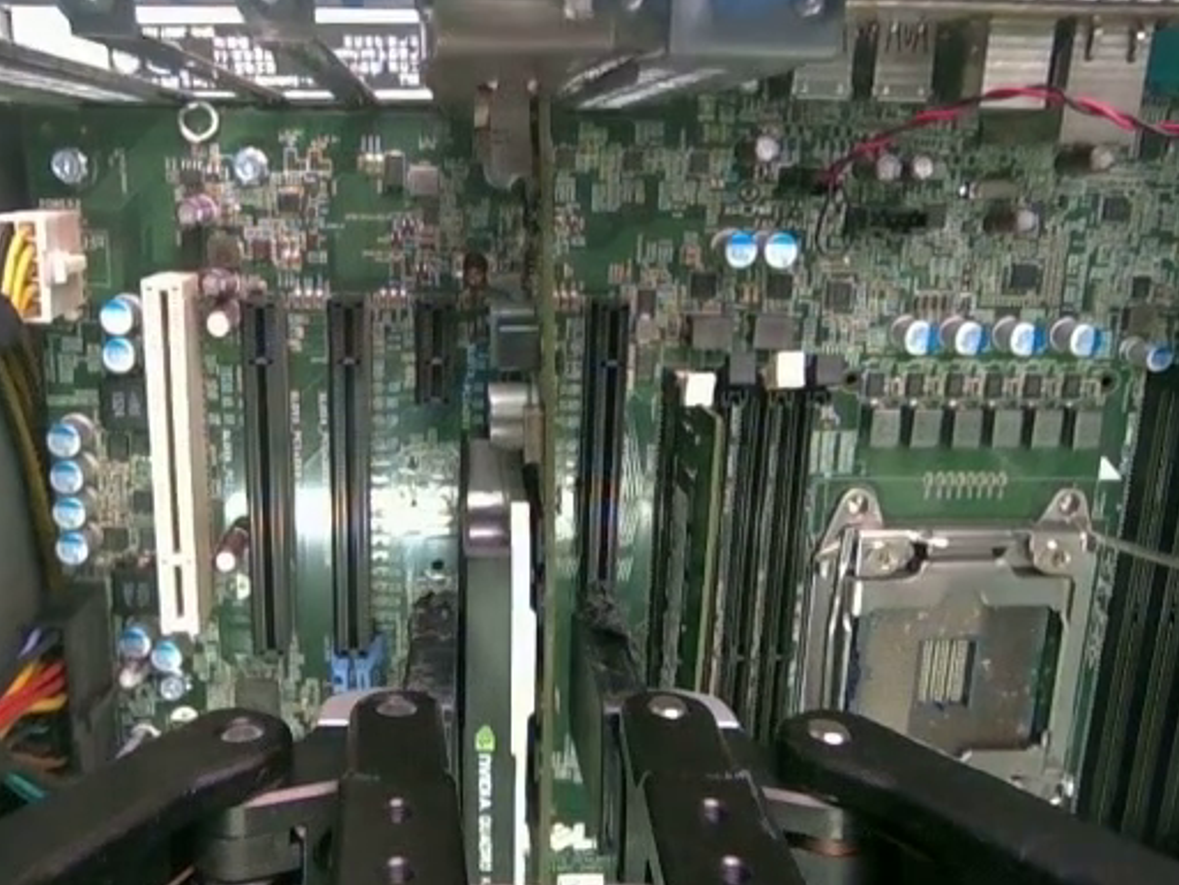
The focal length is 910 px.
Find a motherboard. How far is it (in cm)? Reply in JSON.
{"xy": [825, 427], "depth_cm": 22.7}
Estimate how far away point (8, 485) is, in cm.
21.5
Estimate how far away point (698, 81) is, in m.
0.135
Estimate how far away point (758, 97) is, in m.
0.210
